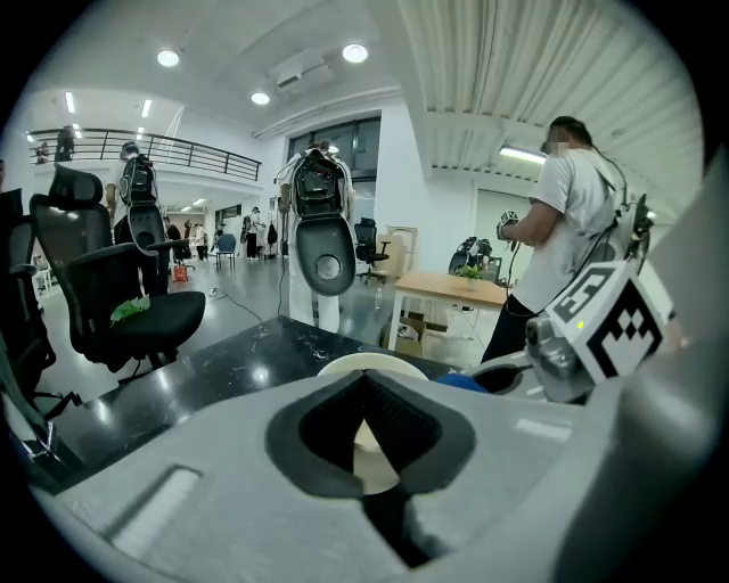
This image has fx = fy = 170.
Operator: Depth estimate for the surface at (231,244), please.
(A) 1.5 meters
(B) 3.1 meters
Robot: B
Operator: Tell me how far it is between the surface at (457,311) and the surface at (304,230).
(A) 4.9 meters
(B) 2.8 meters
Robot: B
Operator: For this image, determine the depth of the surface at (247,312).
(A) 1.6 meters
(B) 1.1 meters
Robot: A
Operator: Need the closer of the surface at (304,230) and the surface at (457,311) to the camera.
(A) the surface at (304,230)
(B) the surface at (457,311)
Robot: A
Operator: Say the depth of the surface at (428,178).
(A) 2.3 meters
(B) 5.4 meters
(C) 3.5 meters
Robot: C
